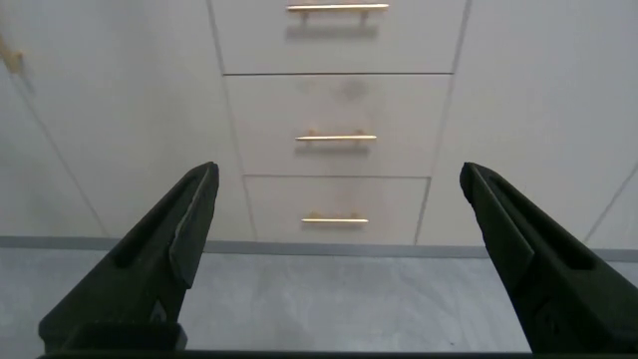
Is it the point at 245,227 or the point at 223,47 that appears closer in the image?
the point at 223,47

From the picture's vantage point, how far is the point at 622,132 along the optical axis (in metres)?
0.631

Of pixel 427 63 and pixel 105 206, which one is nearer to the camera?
pixel 427 63

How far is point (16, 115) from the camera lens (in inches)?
26.26

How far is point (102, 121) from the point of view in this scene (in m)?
0.664

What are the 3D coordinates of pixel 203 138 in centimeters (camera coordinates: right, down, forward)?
(-23.6, -8.5, 67.3)

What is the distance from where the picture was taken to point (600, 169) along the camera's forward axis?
686 mm

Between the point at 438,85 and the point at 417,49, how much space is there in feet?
0.260

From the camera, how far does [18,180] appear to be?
78.5 centimetres

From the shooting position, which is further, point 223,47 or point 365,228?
point 365,228

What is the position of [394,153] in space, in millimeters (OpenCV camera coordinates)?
(159, -54, 677)

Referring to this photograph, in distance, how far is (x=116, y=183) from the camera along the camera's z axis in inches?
30.45

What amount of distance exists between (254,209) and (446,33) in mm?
548

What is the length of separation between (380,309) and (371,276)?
90 mm

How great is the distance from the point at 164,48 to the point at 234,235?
1.588ft

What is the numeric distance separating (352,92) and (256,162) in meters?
0.253

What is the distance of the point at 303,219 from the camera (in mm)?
804

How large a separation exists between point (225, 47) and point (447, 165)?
49.5 cm

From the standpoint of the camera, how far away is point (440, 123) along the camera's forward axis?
633 millimetres

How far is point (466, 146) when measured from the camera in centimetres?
66.4

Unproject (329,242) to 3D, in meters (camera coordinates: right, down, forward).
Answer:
(0.031, 0.170, 0.872)
